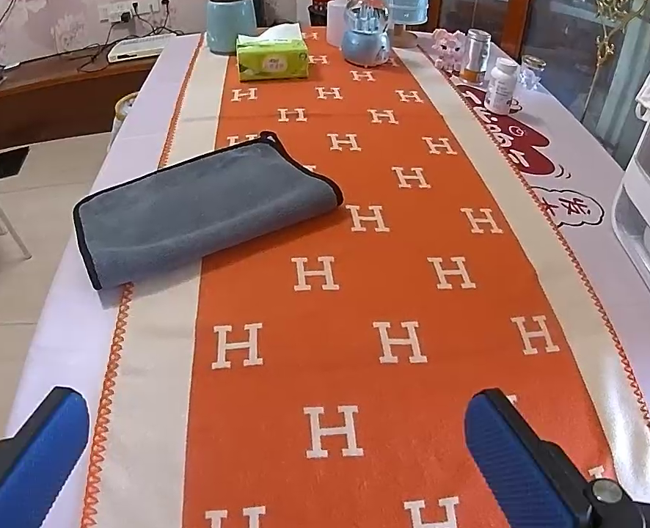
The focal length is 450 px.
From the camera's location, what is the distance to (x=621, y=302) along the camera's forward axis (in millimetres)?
474

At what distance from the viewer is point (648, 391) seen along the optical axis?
386 mm

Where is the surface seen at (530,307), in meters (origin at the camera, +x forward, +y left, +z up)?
(0.461, -0.228, -0.047)

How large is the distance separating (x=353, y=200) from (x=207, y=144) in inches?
9.73

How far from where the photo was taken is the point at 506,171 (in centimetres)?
64.6

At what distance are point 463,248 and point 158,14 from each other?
2285mm

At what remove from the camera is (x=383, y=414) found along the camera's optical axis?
36.8 centimetres

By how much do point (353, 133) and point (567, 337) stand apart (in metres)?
0.435

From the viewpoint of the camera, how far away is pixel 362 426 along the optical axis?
0.359 meters

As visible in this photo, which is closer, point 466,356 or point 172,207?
point 466,356

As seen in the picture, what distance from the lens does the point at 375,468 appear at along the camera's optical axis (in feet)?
1.092

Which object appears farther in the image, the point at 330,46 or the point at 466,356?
the point at 330,46

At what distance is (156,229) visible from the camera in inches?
19.21

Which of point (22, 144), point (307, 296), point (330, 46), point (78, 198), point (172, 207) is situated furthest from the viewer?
point (22, 144)

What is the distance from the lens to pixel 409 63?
0.934 metres

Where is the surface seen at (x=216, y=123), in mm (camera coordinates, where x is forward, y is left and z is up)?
(690, 172, 228)

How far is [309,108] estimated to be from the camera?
0.740 meters

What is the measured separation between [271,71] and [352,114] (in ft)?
0.667

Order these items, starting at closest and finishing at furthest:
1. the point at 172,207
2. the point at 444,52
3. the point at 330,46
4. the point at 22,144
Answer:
the point at 172,207
the point at 444,52
the point at 330,46
the point at 22,144

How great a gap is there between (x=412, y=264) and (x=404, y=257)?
1.3 cm

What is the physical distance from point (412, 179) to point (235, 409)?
397 mm

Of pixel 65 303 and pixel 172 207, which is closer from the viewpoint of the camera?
pixel 65 303

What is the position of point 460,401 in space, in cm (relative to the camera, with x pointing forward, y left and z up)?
(38.0, -12.3, -12.2)
